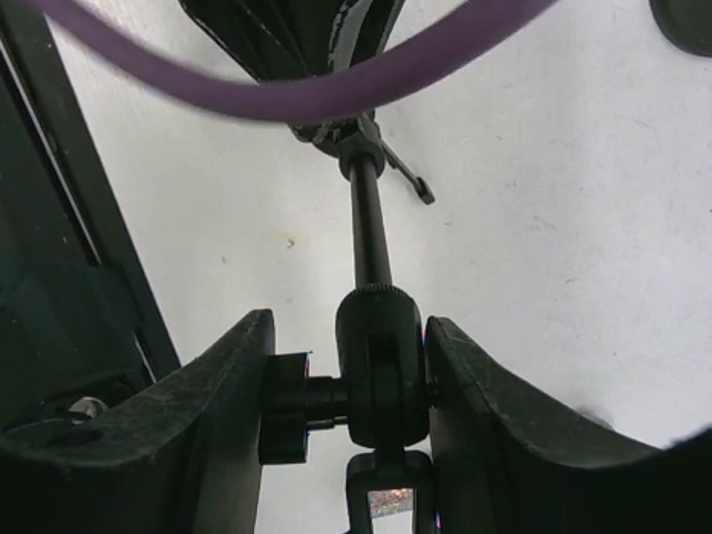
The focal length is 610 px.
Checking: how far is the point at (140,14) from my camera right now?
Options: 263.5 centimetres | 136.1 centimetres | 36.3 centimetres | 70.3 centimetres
36.3 centimetres
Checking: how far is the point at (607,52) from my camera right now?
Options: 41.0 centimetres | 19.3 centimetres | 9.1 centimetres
41.0 centimetres
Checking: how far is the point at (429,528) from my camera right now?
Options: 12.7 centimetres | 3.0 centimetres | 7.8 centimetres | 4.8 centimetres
12.7 centimetres
